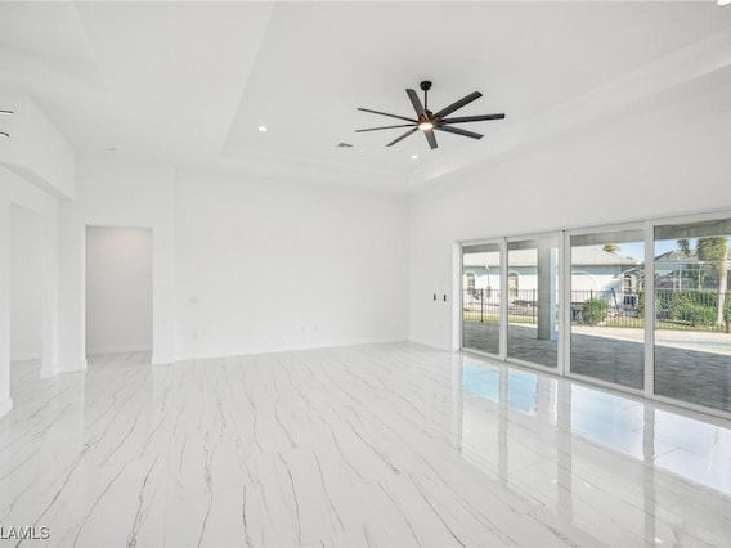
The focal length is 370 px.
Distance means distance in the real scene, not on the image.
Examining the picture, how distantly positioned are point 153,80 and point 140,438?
10.9ft

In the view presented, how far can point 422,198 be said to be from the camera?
7943 millimetres

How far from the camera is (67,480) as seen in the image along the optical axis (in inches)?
103

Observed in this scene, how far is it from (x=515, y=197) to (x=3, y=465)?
21.2 feet

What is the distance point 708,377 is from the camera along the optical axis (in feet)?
13.2

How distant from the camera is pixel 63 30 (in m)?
3.29

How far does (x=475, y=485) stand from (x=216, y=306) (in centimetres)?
542

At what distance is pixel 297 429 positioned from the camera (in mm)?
3512

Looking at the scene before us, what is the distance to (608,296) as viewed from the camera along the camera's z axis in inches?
192

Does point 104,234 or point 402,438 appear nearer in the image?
point 402,438

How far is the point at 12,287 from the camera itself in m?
6.05

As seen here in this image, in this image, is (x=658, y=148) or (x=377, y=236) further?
(x=377, y=236)

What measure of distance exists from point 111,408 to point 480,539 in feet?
12.9

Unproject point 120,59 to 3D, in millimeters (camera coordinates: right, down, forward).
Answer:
(-2112, -1849, 3235)

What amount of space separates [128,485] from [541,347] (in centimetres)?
560

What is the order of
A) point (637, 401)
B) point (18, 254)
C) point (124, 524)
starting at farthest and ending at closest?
point (18, 254)
point (637, 401)
point (124, 524)

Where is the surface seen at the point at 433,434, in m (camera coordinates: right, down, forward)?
(0.62, 1.47, 3.38)

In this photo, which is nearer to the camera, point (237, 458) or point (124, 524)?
point (124, 524)

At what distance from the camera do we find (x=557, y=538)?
2.02 metres

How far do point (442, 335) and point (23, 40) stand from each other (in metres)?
6.95

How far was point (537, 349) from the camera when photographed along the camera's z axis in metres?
5.96

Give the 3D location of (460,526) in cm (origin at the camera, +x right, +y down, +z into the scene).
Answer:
(55, 146, 213)

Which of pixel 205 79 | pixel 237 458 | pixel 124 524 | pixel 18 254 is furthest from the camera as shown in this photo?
pixel 18 254
